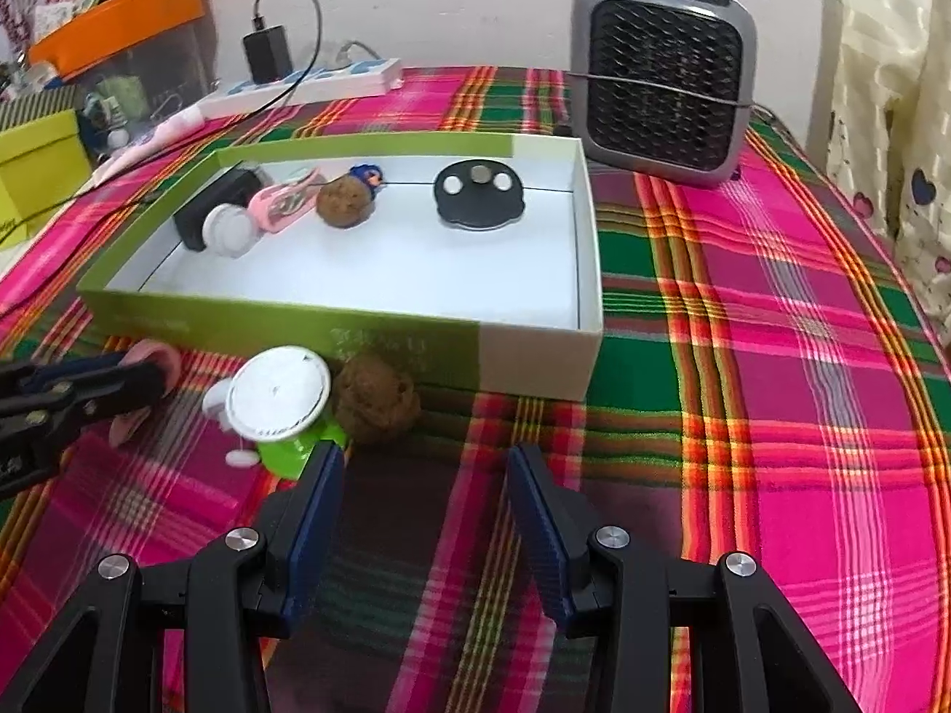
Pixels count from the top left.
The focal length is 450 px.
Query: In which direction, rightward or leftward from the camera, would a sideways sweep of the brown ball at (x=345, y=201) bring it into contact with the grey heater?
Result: rightward
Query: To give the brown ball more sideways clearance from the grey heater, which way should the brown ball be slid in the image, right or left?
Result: left
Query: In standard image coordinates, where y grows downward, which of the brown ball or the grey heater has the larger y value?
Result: the brown ball
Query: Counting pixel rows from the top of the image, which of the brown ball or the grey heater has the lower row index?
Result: the grey heater
